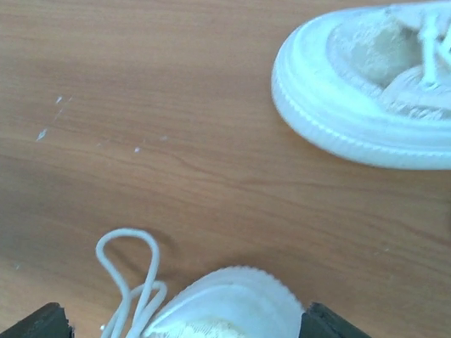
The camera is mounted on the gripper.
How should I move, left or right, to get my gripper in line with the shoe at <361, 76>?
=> The answer is right.
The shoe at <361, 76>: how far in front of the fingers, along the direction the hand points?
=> That'd be 5.6 inches.
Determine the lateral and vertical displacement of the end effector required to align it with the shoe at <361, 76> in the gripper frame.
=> It's 4.1 inches to the right and 2.2 inches up.
